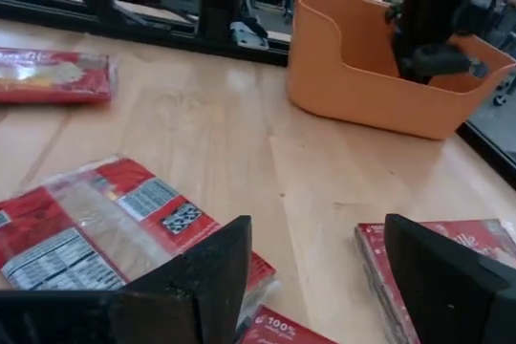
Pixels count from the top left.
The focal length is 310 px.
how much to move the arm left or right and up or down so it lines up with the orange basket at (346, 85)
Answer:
right by 58 mm, up by 25 mm
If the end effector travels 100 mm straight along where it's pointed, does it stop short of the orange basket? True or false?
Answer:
true
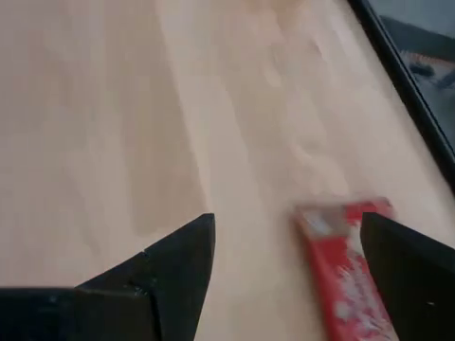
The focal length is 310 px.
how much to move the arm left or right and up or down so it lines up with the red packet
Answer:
right by 54 mm, down by 106 mm
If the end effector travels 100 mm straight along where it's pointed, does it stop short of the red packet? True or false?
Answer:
false
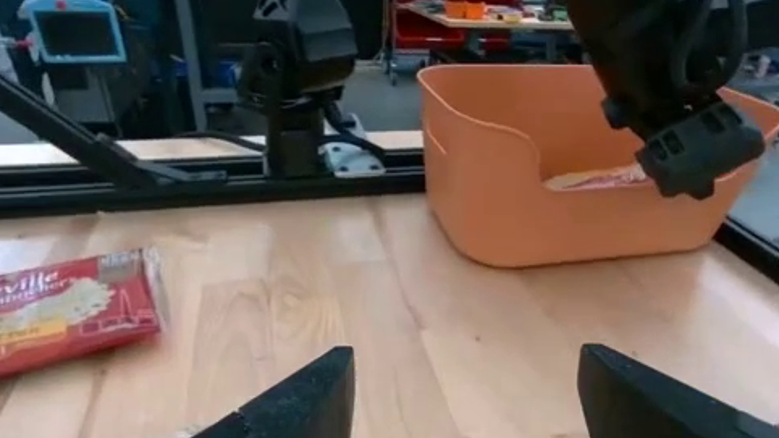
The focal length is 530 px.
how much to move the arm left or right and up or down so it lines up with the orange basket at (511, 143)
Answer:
right by 51 mm, up by 17 mm
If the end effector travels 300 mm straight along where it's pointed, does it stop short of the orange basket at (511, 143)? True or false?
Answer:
false
